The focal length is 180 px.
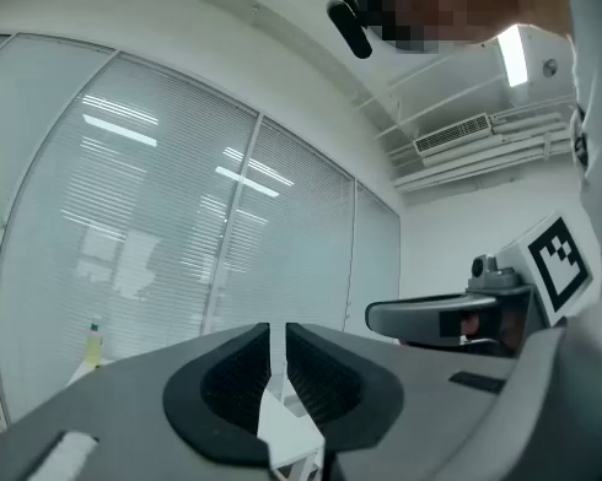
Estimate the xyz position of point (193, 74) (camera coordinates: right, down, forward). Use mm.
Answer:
(-650, -1081, 811)

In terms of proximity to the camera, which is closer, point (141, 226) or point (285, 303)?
point (141, 226)

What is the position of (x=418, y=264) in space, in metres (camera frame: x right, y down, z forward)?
(1.494, 0.306, 2.211)

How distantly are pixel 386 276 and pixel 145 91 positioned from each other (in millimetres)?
2584

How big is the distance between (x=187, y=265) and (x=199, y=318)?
0.273m

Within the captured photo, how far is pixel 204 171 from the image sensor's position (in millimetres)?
875

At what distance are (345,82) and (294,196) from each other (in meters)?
1.751

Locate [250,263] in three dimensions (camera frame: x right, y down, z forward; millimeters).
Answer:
(-283, 130, 1007)

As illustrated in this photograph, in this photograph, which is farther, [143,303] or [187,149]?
[187,149]

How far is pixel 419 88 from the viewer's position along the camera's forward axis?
1617 mm

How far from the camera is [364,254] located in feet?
5.705

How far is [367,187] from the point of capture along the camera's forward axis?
1.934m

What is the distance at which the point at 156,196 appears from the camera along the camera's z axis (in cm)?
71.1

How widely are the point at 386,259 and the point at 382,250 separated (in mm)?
122

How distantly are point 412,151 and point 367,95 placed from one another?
0.998m

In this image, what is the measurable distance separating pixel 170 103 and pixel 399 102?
7.807 ft

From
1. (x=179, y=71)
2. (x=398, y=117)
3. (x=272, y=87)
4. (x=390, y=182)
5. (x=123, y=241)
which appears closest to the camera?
(x=123, y=241)

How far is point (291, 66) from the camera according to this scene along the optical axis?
1.464m

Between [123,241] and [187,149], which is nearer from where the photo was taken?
[123,241]

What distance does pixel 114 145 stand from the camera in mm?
570

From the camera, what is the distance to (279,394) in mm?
988

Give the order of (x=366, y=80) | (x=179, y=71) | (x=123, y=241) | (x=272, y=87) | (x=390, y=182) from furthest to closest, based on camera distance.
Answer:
(x=390, y=182)
(x=366, y=80)
(x=272, y=87)
(x=179, y=71)
(x=123, y=241)

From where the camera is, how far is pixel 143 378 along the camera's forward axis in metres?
0.042
